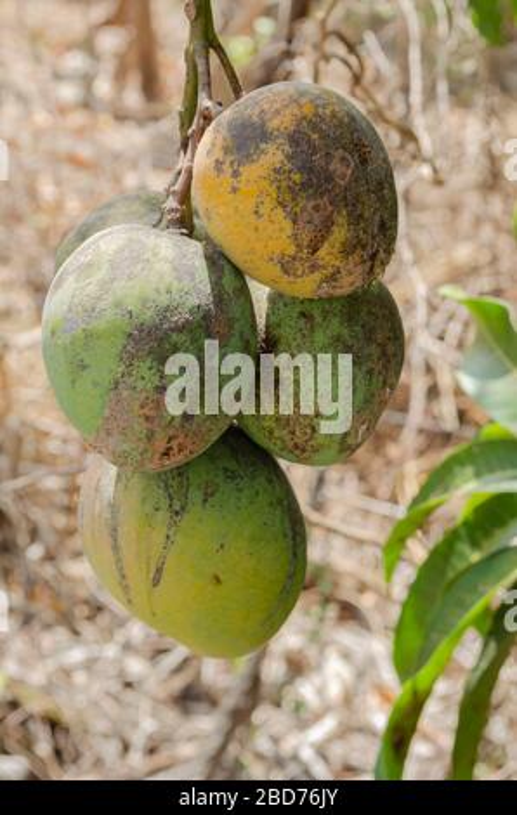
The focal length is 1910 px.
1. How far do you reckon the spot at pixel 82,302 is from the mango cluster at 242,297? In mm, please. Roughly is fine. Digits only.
65
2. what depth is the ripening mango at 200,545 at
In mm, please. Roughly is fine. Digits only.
839
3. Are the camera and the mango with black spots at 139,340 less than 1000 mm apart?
Yes.
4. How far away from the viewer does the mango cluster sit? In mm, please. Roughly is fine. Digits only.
770
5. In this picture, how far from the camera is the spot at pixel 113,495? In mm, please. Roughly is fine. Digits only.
856
